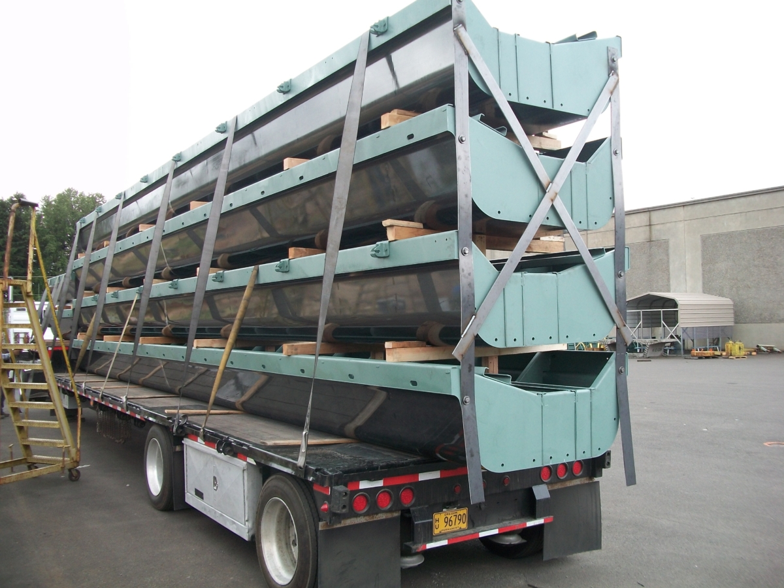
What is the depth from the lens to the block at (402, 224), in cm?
476.1
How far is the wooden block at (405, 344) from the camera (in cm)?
485.6
